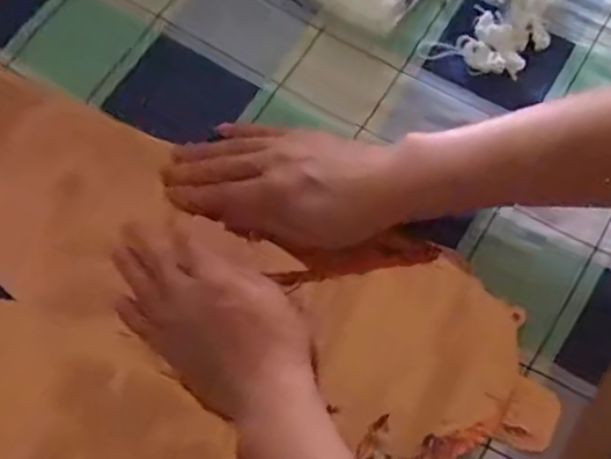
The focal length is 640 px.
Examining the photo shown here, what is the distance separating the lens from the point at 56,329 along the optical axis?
0.41 meters

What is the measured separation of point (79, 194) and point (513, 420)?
31.3cm

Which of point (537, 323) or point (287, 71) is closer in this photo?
point (537, 323)

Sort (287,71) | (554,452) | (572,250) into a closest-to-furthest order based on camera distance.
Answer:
(554,452), (572,250), (287,71)

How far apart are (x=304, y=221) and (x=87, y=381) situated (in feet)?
0.55

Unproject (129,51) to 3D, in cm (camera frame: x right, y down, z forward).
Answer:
(-12.9, -13.0, 49.5)

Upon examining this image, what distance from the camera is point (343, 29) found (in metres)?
0.48

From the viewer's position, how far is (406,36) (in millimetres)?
476

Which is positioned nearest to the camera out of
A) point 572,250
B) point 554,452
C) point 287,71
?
point 554,452

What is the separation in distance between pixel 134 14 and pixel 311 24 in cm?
13.2

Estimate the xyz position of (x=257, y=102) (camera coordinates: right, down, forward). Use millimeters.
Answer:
(-34, -90, 472)

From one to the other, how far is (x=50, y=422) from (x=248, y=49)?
0.942 feet

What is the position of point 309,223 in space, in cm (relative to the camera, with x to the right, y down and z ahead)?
(0.3, -0.4, 41.1)

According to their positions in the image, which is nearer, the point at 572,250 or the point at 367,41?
the point at 572,250

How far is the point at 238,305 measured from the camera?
377 mm

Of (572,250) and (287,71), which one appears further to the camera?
(287,71)

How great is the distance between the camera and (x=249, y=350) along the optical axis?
1.208 feet

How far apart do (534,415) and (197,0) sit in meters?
0.38

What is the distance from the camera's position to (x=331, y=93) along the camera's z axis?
467 millimetres

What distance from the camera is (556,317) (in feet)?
1.31

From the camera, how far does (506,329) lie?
396mm

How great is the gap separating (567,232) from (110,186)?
0.30 m

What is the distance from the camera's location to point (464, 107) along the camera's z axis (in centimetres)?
45.5
